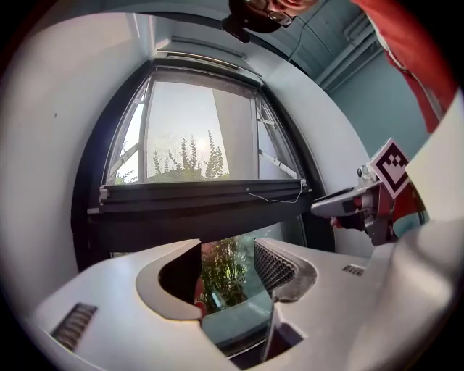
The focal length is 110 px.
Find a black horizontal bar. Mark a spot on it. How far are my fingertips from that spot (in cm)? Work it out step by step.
Where the fingertips would meet: at (238, 236), depth: about 11.0 cm
Black horizontal bar: at (203, 194), depth: about 23.2 cm
Ahead = object depth - fingertip depth = 23.2 - 11.0 = 12.2 cm
Right of the fingertips: about -6.8 cm
Down from the fingertips: about -3.4 cm
Total distance = sqrt(ahead^2 + right^2 + down^2) = sqrt(12.2^2 + (-6.8)^2 + (-3.4)^2) = 14.4 cm
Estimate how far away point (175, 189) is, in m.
0.212
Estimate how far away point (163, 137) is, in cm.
48.8
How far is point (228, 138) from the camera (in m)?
0.653
